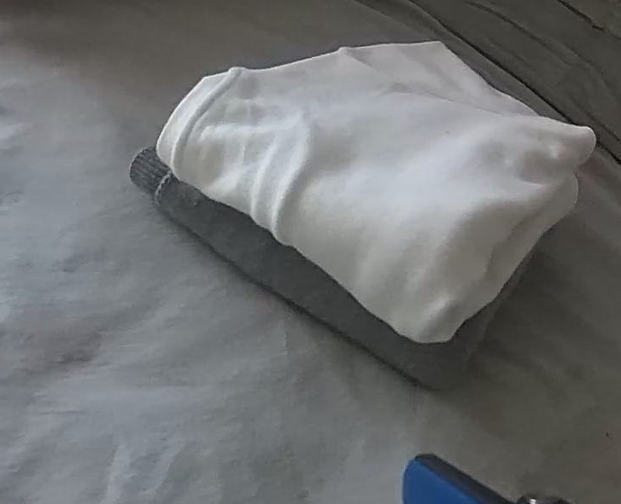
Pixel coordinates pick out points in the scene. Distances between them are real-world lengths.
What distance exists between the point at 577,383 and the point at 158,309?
8.53 inches

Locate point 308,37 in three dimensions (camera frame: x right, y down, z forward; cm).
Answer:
(0.3, -18.1, 51.8)

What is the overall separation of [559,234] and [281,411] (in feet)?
0.699

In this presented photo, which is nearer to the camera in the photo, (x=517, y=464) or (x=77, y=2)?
(x=517, y=464)

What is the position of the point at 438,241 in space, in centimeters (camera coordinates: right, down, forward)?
(4.9, -0.4, 24.0)

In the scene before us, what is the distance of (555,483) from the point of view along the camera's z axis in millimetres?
263

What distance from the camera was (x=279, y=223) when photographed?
264mm

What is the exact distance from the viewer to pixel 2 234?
1.076 ft

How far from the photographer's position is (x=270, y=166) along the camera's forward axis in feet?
0.884

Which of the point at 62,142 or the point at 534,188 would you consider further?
the point at 62,142

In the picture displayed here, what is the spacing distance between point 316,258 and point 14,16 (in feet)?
1.495

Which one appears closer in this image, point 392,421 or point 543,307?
point 392,421

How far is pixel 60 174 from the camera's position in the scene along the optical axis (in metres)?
0.368

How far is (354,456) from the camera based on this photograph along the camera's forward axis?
0.869 feet

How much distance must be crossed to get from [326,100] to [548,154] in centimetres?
11.6

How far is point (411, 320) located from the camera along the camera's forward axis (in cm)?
24.6

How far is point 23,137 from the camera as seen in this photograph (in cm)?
39.1
